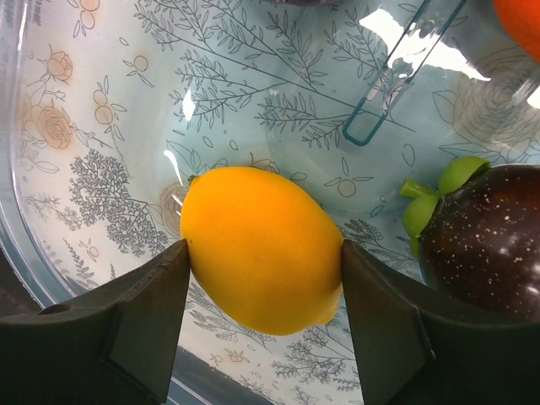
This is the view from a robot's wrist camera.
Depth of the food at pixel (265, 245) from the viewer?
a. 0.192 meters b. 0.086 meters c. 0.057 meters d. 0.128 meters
d
